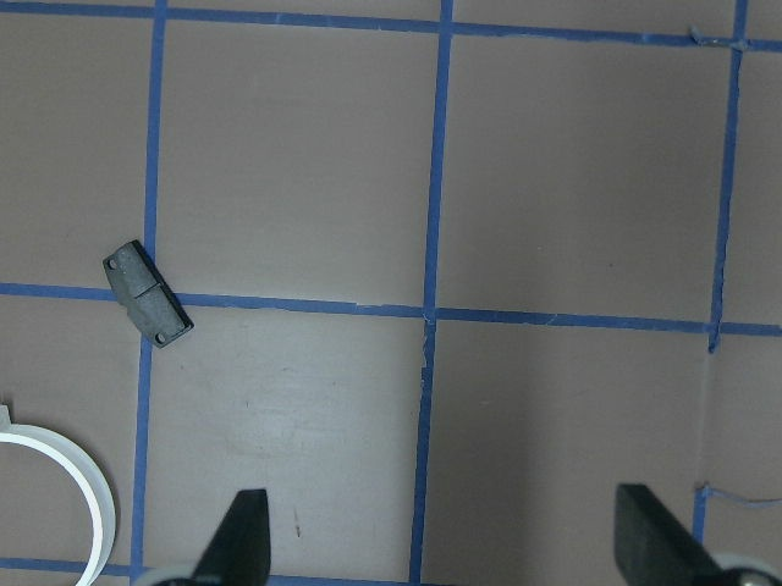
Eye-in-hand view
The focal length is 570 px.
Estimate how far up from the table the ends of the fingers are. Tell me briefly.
The tool tip's height over the table is 0.324m.
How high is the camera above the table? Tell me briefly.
The camera is 0.482m above the table.
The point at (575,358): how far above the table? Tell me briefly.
Measured up from the table, the point at (575,358) is at 0.000m.
